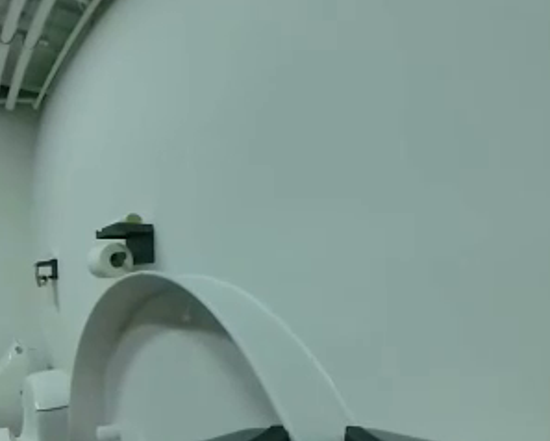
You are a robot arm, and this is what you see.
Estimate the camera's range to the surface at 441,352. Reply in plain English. 281mm from the camera.
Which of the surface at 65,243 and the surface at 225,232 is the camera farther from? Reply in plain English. My answer is the surface at 65,243.
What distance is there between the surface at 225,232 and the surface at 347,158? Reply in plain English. It's about 261mm.
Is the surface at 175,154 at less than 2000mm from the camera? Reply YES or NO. YES
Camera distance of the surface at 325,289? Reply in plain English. Roughly 392mm from the viewpoint.
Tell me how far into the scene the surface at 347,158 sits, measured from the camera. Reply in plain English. 398mm from the camera.
